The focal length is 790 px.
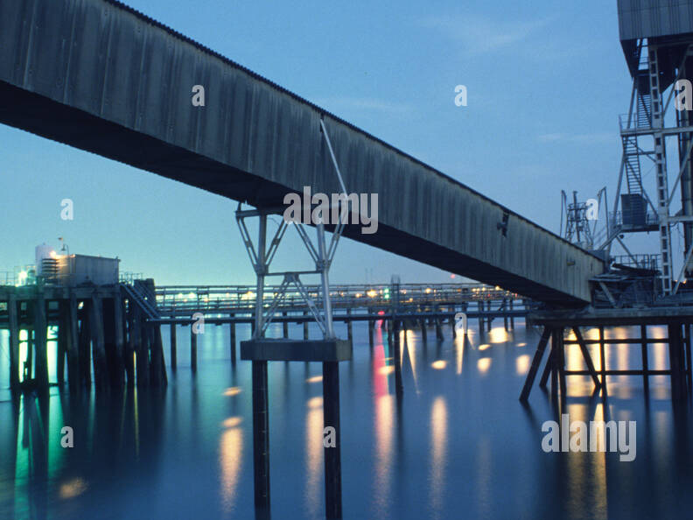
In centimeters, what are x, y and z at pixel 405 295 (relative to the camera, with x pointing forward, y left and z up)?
(5268, -392, -236)

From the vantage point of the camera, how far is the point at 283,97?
18886 mm

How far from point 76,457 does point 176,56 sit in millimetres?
17381

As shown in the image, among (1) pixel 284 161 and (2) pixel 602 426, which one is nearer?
(1) pixel 284 161

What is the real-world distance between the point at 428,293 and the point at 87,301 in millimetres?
22400

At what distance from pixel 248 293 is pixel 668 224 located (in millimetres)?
30139

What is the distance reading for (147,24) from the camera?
15.5 m

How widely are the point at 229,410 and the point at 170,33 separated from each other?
2757 centimetres

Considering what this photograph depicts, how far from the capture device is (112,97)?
14423mm

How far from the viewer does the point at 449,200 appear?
24458mm

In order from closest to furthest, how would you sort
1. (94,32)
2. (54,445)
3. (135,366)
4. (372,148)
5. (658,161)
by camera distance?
1. (94,32)
2. (372,148)
3. (54,445)
4. (658,161)
5. (135,366)

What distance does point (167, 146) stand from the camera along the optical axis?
15.7 meters

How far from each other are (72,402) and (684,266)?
3139 centimetres

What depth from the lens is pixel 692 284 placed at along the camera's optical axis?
122 ft

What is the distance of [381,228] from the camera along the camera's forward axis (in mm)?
21782

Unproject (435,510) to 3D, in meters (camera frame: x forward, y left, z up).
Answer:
(20.65, -2.30, -6.53)

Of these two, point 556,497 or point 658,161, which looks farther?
point 658,161

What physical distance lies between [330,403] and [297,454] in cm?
1111

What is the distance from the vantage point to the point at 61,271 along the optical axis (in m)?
50.1

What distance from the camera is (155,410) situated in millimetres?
39800

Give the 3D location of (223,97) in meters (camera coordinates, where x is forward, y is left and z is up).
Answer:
(17.04, 2.68, 3.53)

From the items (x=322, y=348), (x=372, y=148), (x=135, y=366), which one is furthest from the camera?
(x=135, y=366)

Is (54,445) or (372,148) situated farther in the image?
(54,445)
